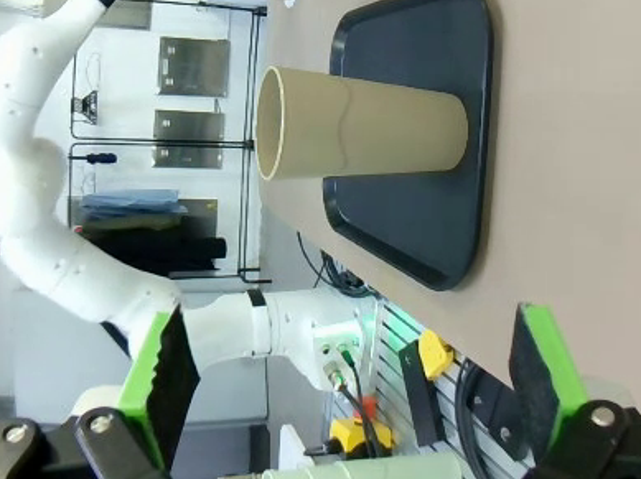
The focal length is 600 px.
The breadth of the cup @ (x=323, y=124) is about 7.0cm.
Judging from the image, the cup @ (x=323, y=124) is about 17.0cm long.
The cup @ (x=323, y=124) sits 42.1cm from the camera.
